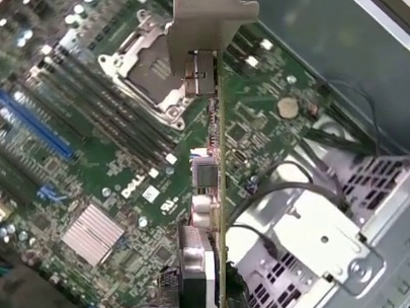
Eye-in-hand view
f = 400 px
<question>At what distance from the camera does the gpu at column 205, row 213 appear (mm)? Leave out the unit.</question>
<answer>151</answer>
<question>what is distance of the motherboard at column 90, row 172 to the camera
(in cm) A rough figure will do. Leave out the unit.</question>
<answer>37</answer>
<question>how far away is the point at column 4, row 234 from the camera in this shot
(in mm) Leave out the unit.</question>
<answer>354</answer>
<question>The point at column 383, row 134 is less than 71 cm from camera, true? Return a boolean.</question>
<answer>true</answer>
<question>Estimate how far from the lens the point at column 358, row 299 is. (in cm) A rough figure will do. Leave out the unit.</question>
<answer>31</answer>
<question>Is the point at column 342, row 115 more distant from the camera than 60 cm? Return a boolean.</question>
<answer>false</answer>
